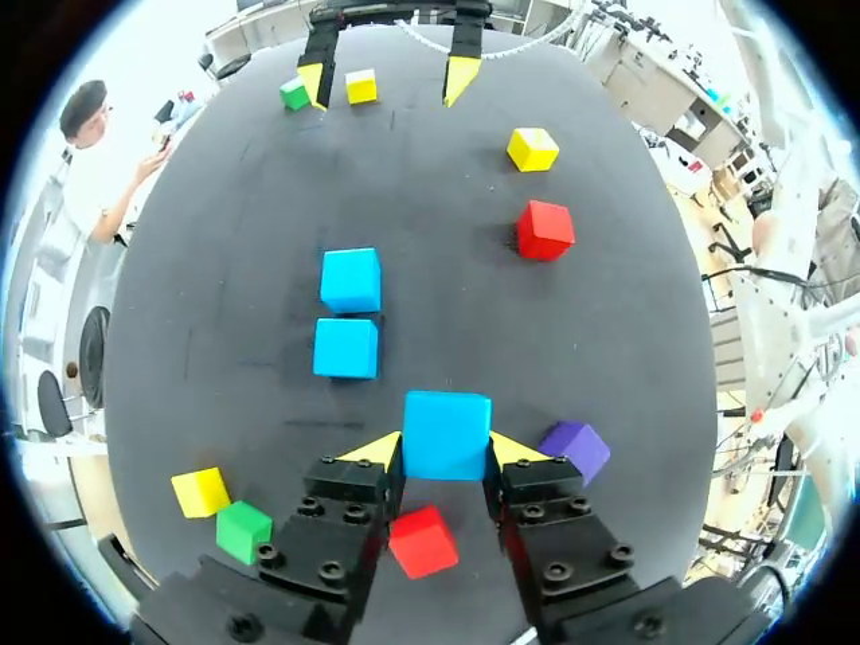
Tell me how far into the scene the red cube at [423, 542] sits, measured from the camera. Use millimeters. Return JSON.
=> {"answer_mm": 120}
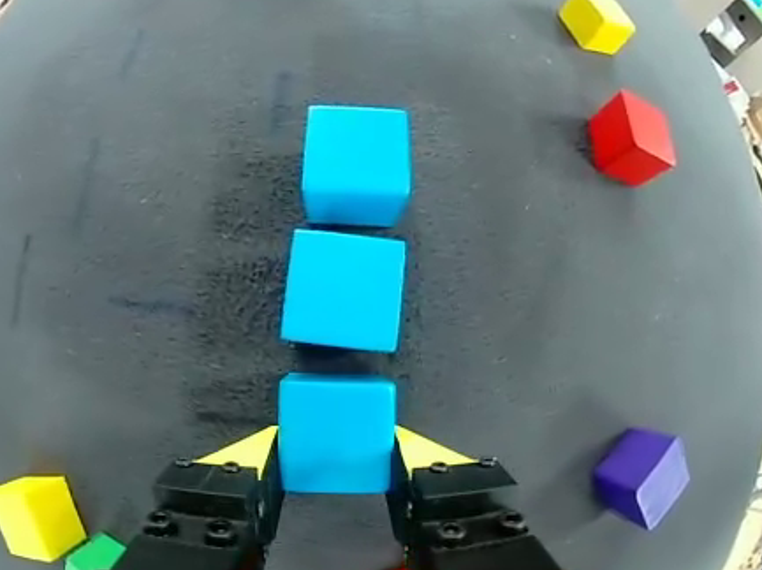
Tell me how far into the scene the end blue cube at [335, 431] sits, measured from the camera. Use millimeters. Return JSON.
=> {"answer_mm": 88}
